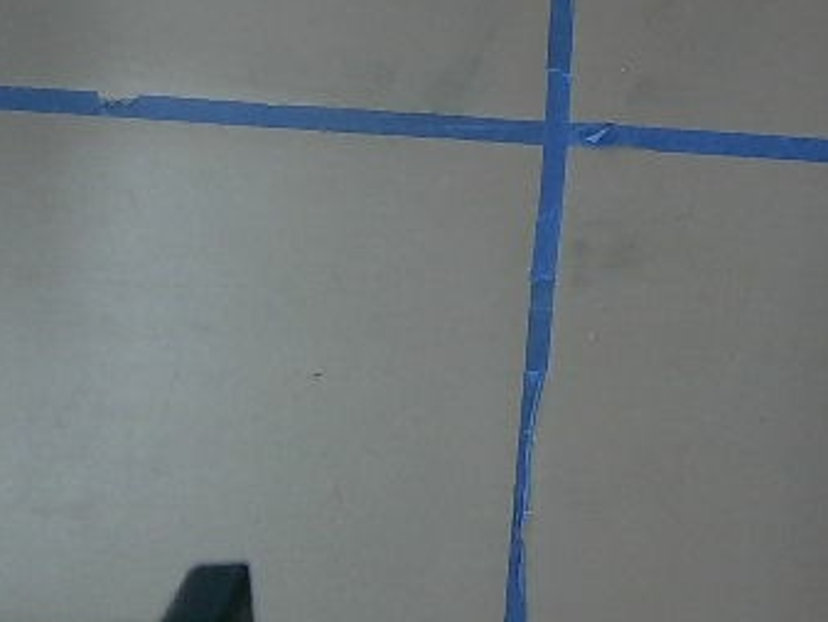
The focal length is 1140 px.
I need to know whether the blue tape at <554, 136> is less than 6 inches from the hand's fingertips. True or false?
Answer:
false
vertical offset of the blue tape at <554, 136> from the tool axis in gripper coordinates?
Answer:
up by 1.6 inches
